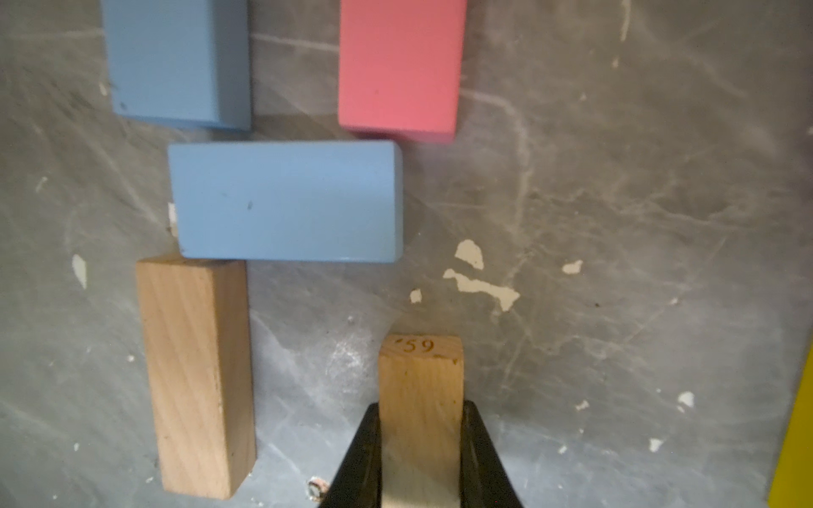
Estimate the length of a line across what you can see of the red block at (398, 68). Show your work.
Actual span ≈ 2.8 cm
Edge pixels: (339, 67), (459, 71)
Span in pixels = √((459 − 339)² + (71 − 67)²) = 120 px
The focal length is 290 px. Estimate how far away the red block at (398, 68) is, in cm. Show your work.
Depth = focal length × actual span ÷ span in pixels = 290 × 2.8 ÷ 120 = 6.8 cm
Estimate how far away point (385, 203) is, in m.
0.070
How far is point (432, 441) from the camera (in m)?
0.081
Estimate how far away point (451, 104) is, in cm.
6.5
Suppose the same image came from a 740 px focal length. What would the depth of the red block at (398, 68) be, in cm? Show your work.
Depth = focal length × actual span ÷ span in pixels = 740 × 2.8 ÷ 120 = 17.3 cm
